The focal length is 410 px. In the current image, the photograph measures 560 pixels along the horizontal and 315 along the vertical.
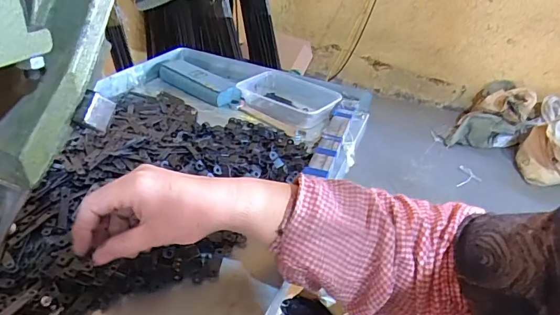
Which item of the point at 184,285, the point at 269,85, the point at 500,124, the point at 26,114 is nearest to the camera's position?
the point at 26,114

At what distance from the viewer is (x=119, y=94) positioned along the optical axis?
0.707m

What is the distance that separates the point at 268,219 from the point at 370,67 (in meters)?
2.678

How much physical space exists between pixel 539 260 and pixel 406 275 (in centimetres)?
10.6

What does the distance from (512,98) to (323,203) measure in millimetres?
2378

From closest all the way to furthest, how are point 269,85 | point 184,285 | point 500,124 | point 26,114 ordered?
point 26,114, point 184,285, point 269,85, point 500,124

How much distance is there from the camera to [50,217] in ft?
1.362

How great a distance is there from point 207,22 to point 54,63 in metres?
1.522

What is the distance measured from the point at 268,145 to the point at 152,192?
28.0 cm

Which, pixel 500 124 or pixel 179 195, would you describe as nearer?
pixel 179 195

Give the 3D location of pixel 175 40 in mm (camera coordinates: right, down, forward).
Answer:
(-460, -513, 1815)

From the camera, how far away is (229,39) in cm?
166.7

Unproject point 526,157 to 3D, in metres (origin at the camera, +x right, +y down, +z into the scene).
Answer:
(1.323, 0.001, 2.213)

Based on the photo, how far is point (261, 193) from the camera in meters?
0.363

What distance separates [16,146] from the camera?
0.755 ft

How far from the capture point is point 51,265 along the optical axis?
1.197 ft

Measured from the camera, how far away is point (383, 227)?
1.184ft

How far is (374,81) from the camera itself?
2853mm

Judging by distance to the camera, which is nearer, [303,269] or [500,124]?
[303,269]

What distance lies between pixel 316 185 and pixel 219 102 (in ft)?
1.243

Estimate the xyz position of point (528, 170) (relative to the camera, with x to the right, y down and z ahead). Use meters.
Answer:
(1.303, 0.067, 2.162)

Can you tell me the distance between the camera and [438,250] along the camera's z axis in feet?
1.180

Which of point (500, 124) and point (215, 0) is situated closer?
point (215, 0)
